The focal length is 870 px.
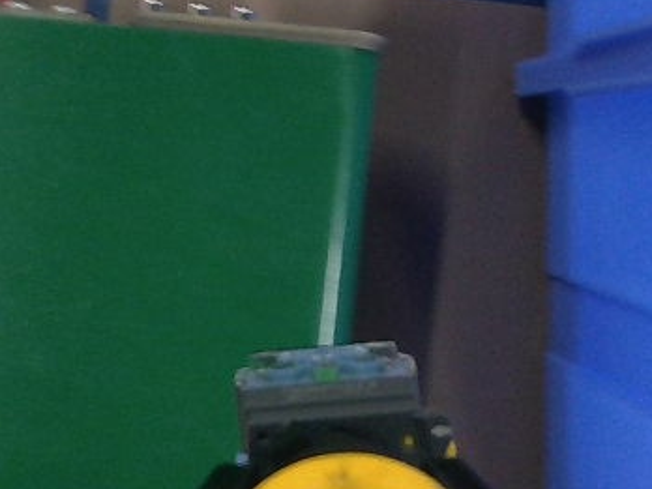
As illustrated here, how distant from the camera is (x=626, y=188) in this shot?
285 millimetres

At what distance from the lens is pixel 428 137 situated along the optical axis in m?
0.349

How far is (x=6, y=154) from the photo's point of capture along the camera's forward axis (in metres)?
0.257

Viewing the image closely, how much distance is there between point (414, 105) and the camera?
0.347 m

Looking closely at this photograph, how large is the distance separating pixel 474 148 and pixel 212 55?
0.131m

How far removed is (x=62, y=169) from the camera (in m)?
0.260

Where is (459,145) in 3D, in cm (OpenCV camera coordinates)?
(5.4, -4.0, 35.2)

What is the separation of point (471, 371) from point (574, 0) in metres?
0.150

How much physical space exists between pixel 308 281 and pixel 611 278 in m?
0.103

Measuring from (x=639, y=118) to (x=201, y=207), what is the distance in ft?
0.453

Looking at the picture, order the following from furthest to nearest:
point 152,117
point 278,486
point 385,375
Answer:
point 152,117 > point 385,375 > point 278,486

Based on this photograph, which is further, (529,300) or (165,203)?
(529,300)

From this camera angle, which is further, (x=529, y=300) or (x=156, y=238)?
(x=529, y=300)

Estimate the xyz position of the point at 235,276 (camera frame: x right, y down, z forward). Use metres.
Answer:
(-0.029, 0.010, 0.273)

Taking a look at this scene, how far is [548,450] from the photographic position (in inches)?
14.37

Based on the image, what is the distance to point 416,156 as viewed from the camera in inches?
13.76

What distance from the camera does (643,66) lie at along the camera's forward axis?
26.1 cm

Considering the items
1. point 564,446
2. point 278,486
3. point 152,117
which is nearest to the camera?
point 278,486

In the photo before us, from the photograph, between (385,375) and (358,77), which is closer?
(385,375)

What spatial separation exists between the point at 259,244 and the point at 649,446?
0.134m

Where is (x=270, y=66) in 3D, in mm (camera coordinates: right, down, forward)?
(-17, -55, 267)

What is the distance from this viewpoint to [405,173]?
1.147 ft

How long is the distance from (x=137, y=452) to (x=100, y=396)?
2.1 cm
